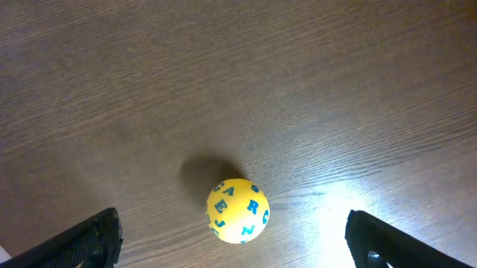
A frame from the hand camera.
How wide does the yellow lettered ball measure (millimeters)? A rough figure will do. Answer in JSON. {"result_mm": 63}
